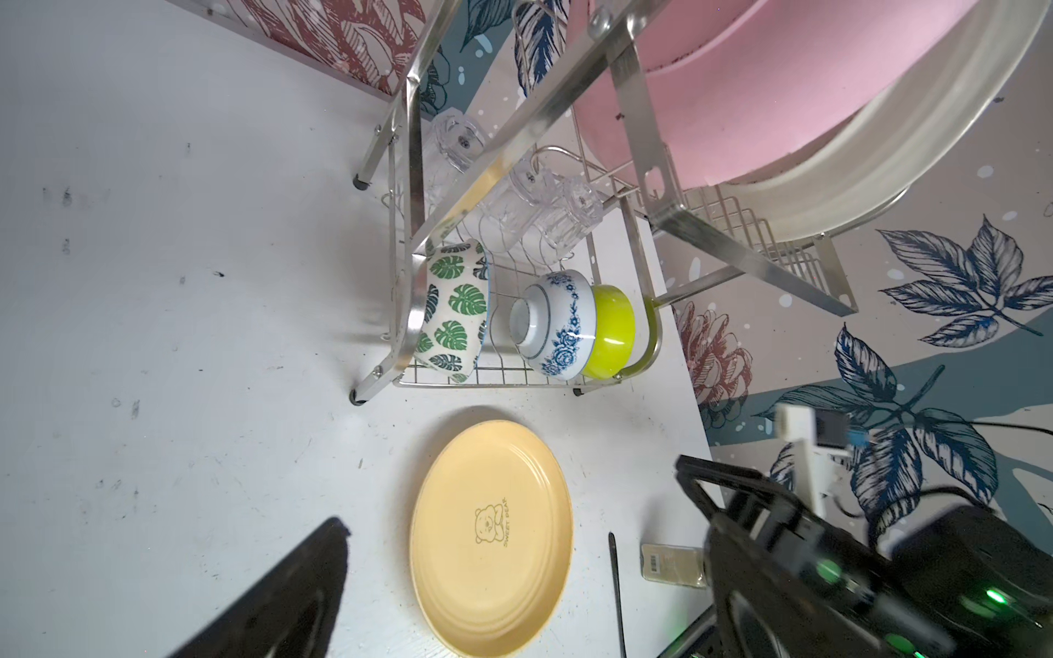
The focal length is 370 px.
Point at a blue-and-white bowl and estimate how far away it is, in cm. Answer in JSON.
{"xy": [553, 311], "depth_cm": 36.5}
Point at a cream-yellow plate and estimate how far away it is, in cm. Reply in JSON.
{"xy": [491, 533], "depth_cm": 38.7}
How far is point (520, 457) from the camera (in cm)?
42.5
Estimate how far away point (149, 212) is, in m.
0.295
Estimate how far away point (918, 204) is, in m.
0.590
